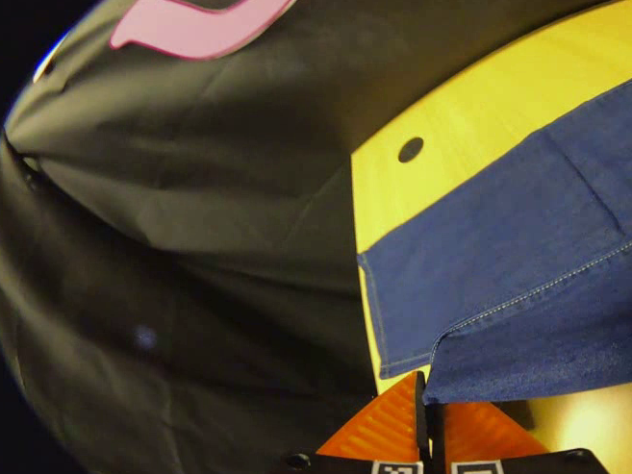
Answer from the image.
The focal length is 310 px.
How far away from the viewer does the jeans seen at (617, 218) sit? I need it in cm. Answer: 16.1 cm
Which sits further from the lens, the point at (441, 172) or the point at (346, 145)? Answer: the point at (346, 145)
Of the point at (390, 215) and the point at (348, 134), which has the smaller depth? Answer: the point at (390, 215)
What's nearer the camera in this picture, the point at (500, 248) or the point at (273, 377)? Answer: the point at (500, 248)
